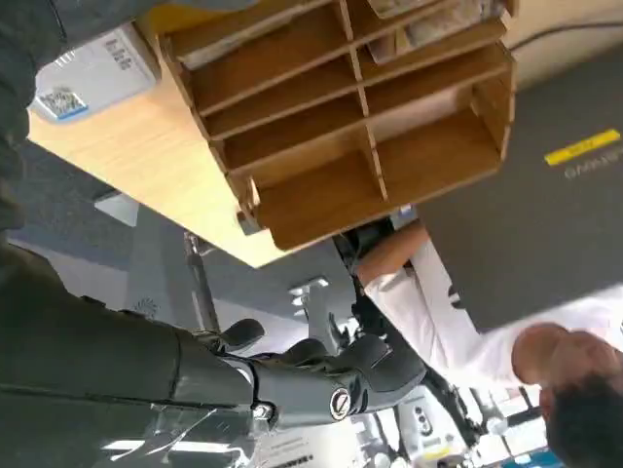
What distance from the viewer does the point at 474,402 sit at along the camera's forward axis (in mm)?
1967

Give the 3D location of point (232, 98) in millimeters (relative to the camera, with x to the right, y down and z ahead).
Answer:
(-47, -81, 251)

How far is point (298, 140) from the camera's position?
11.09 inches

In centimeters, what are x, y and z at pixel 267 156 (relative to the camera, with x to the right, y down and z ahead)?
(-2.9, -5.1, 28.0)

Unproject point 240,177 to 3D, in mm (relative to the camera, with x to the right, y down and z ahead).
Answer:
(-52, -41, 308)

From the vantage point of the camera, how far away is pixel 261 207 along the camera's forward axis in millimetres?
351

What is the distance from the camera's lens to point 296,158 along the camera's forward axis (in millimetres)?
338

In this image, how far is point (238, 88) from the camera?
0.826 ft

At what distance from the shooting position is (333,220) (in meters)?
0.336

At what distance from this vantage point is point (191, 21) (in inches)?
9.07

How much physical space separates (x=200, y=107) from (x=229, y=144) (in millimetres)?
39

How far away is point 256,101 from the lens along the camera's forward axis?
266 millimetres

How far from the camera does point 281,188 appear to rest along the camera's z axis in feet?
1.167
